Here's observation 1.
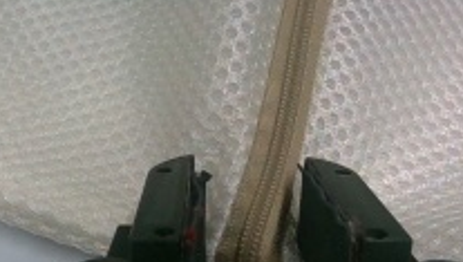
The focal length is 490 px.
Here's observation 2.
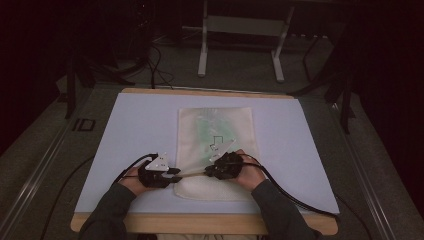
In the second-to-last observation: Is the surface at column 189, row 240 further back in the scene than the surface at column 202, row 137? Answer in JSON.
{"result": false}
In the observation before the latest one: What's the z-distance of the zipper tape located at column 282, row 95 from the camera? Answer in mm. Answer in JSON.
{"result_mm": 105}
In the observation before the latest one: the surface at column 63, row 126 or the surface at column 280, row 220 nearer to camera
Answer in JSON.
{"result": "surface at column 280, row 220"}
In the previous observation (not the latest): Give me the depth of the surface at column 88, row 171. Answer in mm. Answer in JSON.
{"result_mm": 106}
